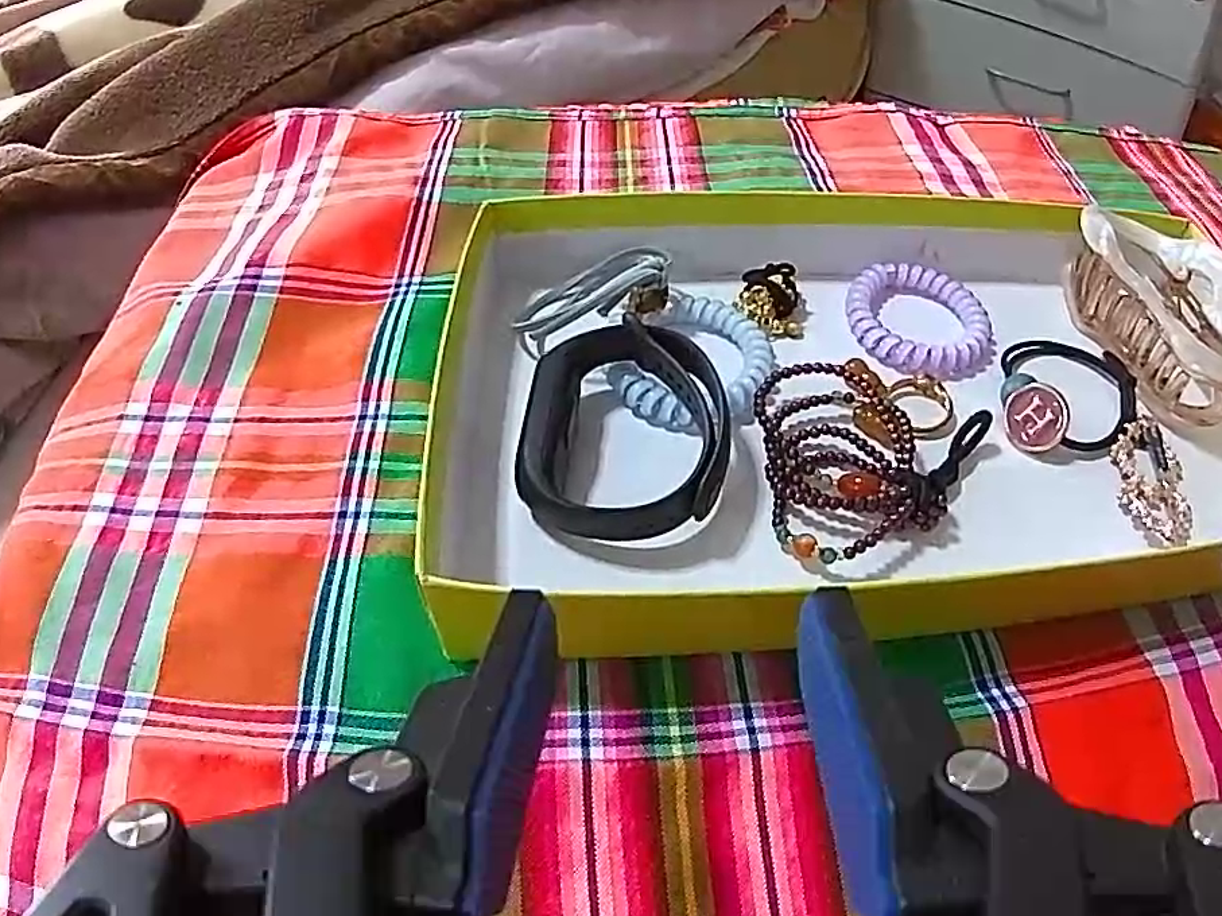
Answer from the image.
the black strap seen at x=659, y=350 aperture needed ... 2.1 inches
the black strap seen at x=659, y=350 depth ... 8.9 inches
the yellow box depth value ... 6.7 inches
